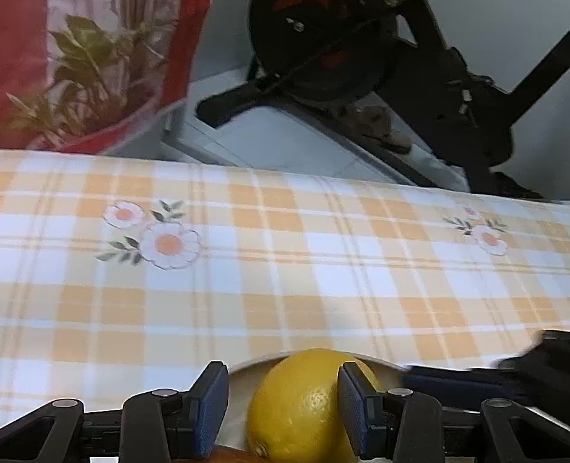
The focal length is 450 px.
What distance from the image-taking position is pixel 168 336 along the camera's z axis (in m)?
0.23

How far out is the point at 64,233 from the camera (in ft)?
0.85

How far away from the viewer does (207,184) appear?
328mm

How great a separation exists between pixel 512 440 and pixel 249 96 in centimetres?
135.2

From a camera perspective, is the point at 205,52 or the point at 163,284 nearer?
the point at 163,284

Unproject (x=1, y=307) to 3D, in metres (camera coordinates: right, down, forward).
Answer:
(-0.155, 0.039, 0.211)

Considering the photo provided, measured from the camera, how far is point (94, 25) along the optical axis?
58.3 cm

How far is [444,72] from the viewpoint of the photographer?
102.7 cm

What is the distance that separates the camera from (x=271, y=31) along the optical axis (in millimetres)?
1251

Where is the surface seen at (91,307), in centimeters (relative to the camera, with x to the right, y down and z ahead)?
(-10.5, 4.0, 22.9)

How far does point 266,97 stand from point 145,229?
116.0 cm

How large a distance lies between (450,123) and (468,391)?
1.04 metres

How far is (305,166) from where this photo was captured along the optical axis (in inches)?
48.56

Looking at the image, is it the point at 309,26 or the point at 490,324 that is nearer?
the point at 490,324

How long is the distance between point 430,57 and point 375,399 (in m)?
1.09

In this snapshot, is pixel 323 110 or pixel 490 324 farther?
pixel 323 110

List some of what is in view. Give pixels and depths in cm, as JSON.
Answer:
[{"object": "large yellow lemon", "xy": [298, 413], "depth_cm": 14.4}, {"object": "exercise bike", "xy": [410, 38], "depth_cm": 110.3}, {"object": "tablecloth", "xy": [229, 292], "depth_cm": 26.1}]

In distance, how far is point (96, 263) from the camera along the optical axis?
250mm
